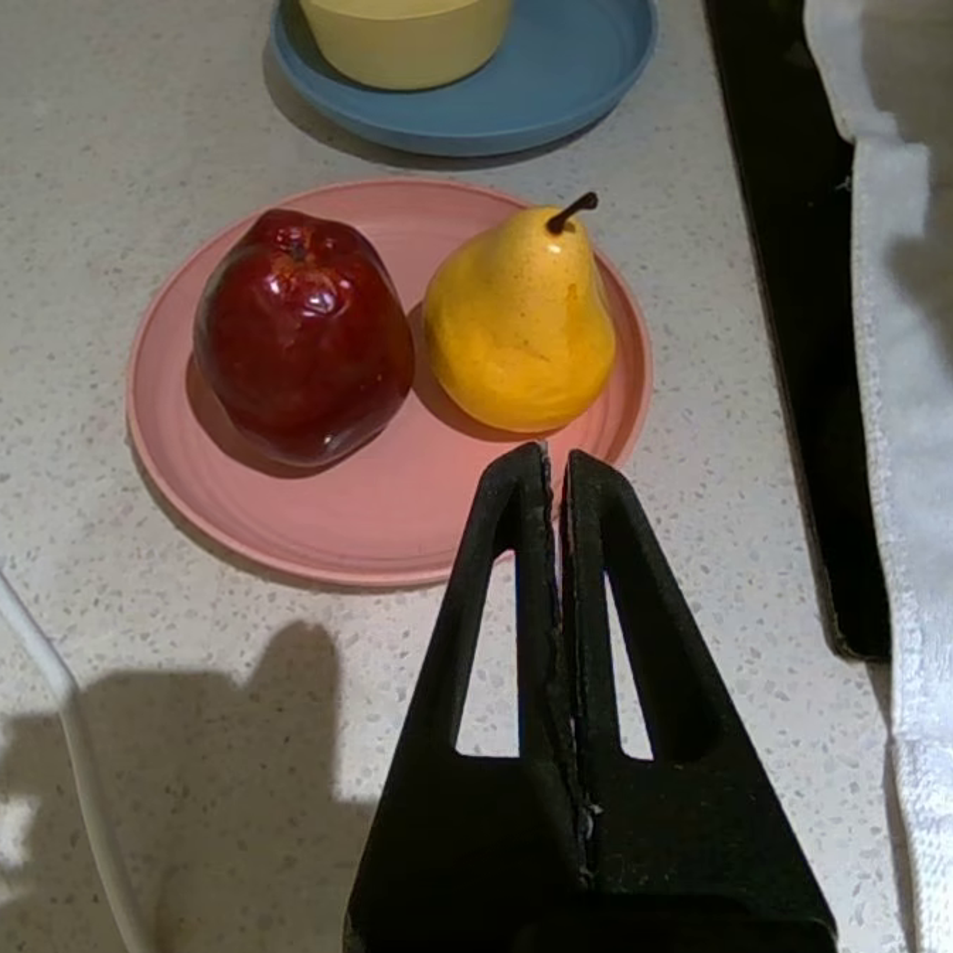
In the camera image, which way does the gripper travel when it goes straight from the yellow pear over to the red apple: right or left?
A. right B. left
B
After rotating the photo 90 degrees counterclockwise, is the yellow pear higher or lower than the red apple?
A. lower B. higher
B
If the photo were rotated a quarter turn clockwise, would the pink plate at (283,524) end up nearer the top or bottom?
A. bottom B. top
B
